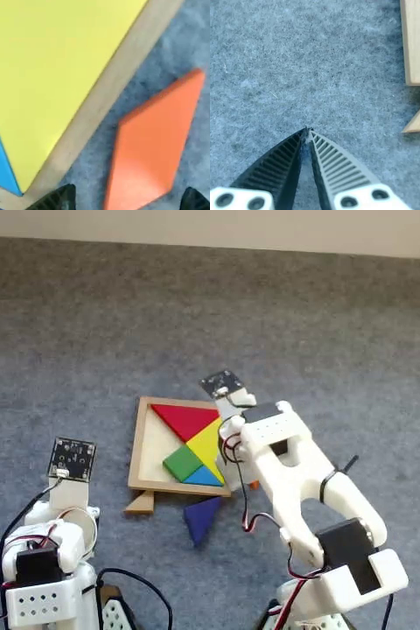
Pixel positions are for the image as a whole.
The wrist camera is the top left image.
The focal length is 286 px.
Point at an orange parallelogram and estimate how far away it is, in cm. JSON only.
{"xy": [153, 146], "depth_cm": 10.9}
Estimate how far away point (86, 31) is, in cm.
9.2
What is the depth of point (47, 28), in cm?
9.1
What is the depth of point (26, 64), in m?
0.095
